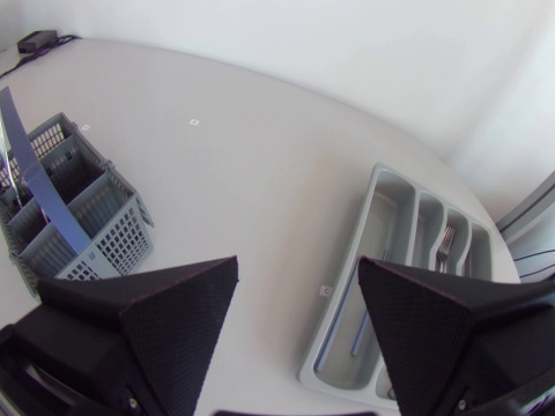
Seen from the camera, the organizer at (347, 312) lies at a depth of 32 cm.
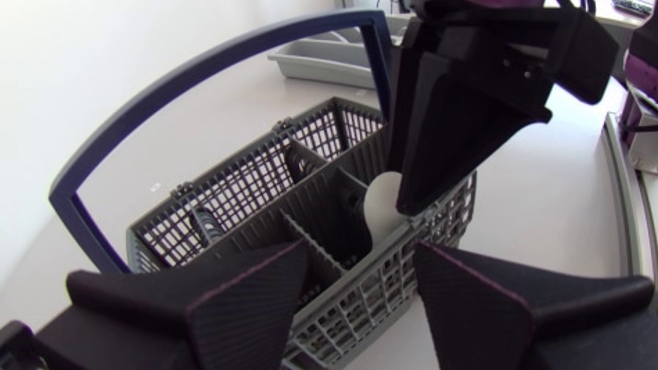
Seen from the camera, the white spoon at (383, 203) lies at a depth of 17 cm.
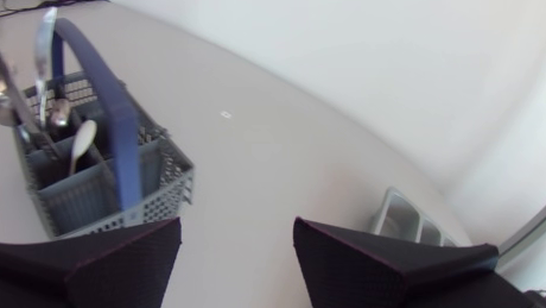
Seen from the camera, the basket at (97, 192) lies at a depth of 23 cm.
